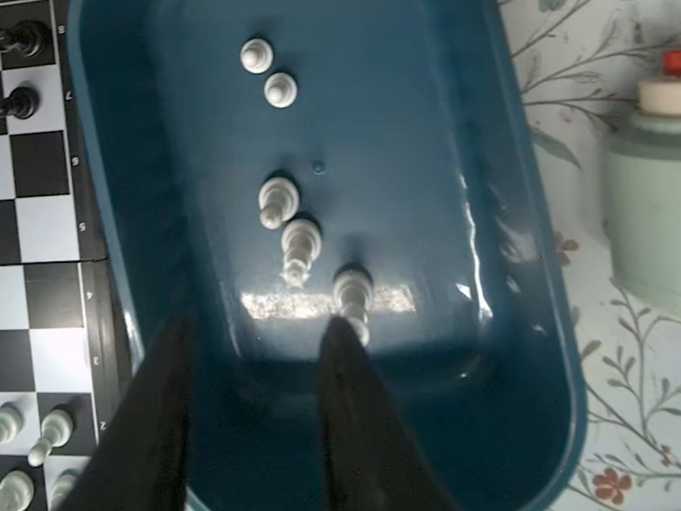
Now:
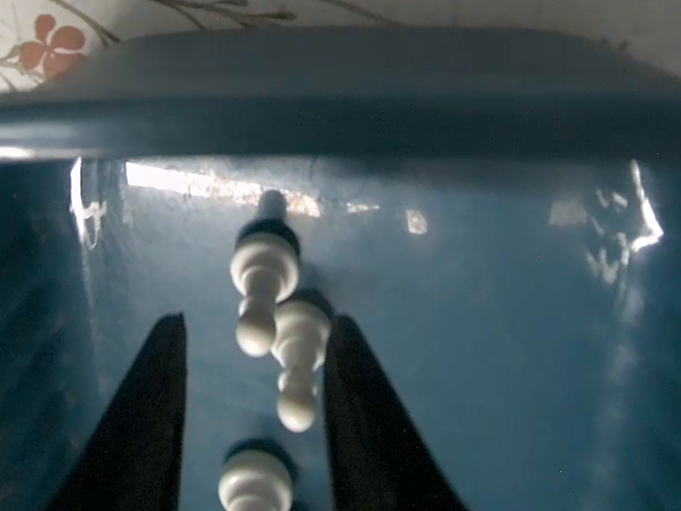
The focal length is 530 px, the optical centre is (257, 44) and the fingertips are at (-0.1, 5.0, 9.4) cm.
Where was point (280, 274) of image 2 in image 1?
[264, 54]
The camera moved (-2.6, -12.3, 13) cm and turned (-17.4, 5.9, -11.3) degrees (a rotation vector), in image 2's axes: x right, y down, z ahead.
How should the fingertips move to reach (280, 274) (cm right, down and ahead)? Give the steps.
Same point in image 1: (264, 54)
Lens distortion: small
With the camera's turn undone = (264, 54) rotated by (17.4, -5.9, 11.3) degrees = (223, -115)
Shift in y = -115 - 274 = -389 px
Pixels from centre = -115 - 44 = -159 px
Depth = (focal length · move down - pixels from centre · move ahead) / shift = (530 · (-12.3) - (-159) · 13) / (-389) = (-6519 - (-2067)) / (-389) = -4452 / (-389) = 11.4 cm
Right of the camera ≈ 0.5 cm
Down from the camera ≈ 4.6 cm
From the fingertips = (right, down, depth) - fingertips = (0.5, 4.6, 11.4) - (-0.1, 5.0, 9.4) = (0.6, -0.4, 2.0) cm
Would the fingertips close on that exact spot? no
